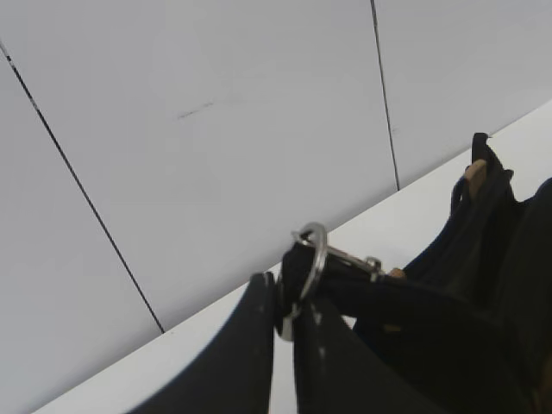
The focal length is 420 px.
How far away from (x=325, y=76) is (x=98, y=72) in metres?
0.252

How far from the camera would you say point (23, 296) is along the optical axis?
40.7 centimetres

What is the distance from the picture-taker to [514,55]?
2.172 ft

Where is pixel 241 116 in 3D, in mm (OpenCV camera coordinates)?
(-38, -84, 466)

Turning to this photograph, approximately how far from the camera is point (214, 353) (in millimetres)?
79

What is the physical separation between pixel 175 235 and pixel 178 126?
122mm

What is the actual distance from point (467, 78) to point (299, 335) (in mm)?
633

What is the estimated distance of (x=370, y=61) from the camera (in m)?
0.532

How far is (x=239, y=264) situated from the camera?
532mm

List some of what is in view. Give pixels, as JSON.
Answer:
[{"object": "small metal slider", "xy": [371, 263]}]

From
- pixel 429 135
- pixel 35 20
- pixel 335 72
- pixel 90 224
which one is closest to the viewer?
pixel 35 20

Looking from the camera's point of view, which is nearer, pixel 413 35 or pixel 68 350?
pixel 68 350

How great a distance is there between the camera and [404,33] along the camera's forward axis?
542 millimetres

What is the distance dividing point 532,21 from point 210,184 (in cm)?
56.1

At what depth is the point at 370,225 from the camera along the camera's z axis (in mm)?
552

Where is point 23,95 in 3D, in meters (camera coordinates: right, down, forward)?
(-0.209, -0.081, 0.355)

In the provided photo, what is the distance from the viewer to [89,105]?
384 mm

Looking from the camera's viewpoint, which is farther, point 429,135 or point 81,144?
point 429,135
